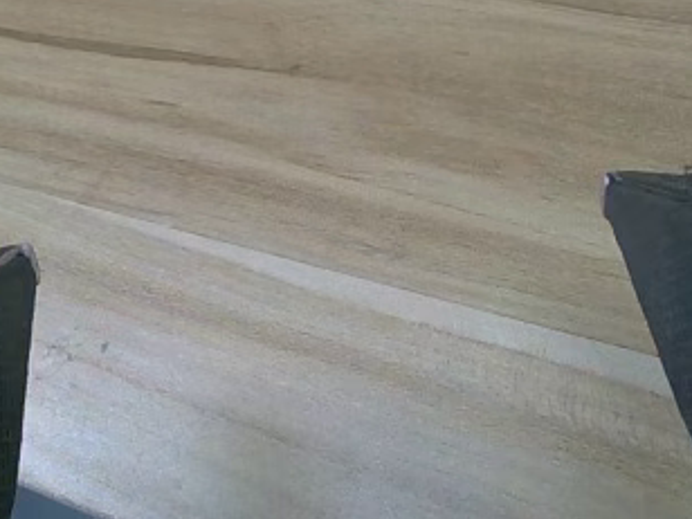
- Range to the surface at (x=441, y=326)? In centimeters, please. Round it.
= 16
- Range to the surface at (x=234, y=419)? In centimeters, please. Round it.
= 16
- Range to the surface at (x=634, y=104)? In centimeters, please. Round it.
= 17
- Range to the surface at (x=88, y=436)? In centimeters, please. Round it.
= 16
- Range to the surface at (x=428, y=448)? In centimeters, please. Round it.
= 15
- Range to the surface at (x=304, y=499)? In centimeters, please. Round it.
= 15
